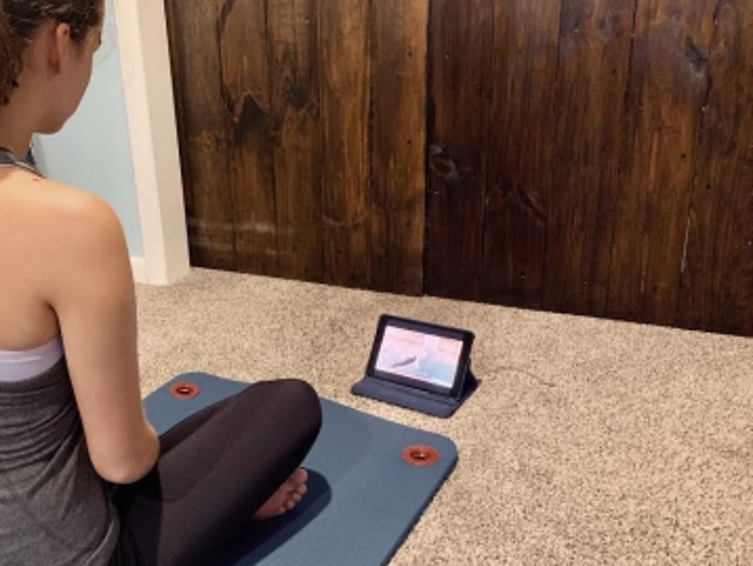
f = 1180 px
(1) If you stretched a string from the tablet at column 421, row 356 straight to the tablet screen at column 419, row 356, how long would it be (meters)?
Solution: 0.005
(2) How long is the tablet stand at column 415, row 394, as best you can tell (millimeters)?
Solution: 263
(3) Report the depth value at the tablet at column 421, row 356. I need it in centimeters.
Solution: 271.6
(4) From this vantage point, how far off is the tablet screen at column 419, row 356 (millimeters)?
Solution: 2718
